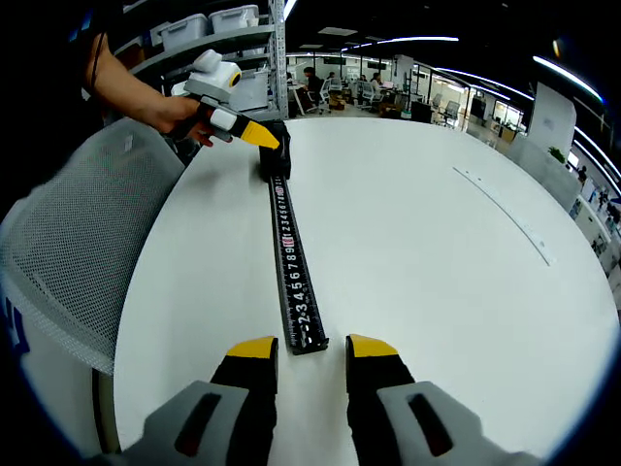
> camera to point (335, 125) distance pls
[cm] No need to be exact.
approximately 55 cm
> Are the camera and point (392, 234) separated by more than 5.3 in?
yes
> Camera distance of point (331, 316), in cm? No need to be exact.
approximately 15 cm
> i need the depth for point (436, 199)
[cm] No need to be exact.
approximately 27 cm
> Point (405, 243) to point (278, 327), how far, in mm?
approximately 152 mm
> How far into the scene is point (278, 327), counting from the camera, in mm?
approximately 145 mm
